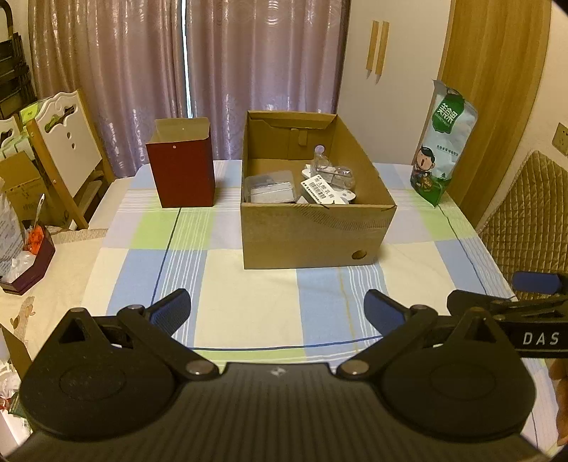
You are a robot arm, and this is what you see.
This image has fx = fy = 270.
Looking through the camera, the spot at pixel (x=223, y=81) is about 48 inches away.
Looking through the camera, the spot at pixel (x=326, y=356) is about 12 inches away.
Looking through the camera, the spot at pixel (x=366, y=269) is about 16 inches away.
